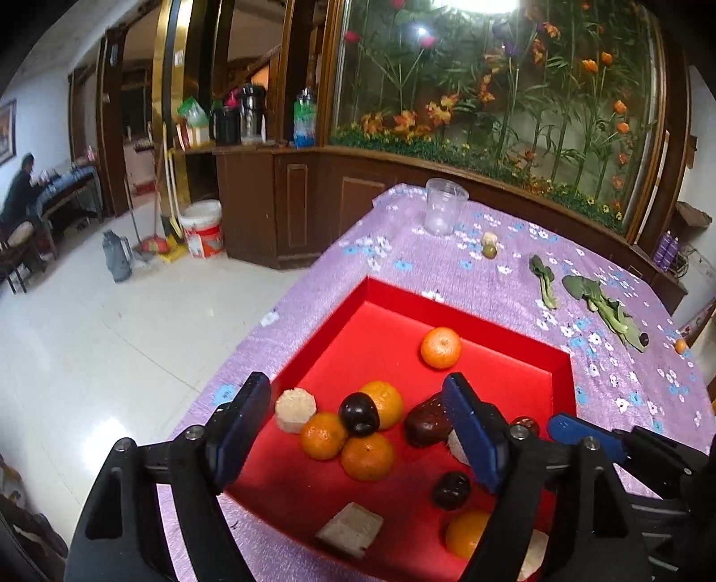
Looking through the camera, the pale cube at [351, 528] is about 10.7 cm away.
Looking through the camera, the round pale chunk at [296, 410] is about 17.4 cm away.
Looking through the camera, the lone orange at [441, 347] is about 22.4 cm away.
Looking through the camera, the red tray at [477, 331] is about 25.6 cm away.
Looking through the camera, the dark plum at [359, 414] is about 15.1 cm away.
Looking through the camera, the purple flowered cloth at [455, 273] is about 37.3 cm away.
